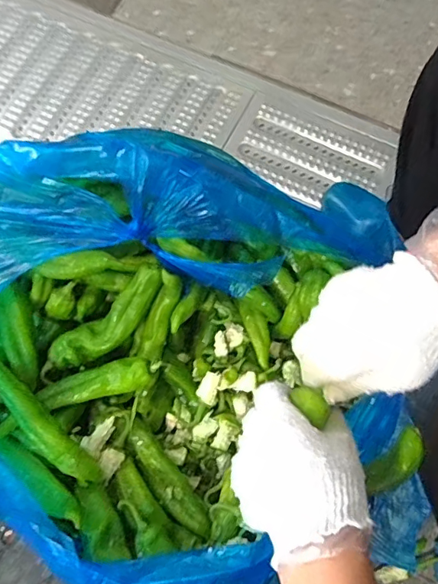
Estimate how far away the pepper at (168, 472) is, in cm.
61.7
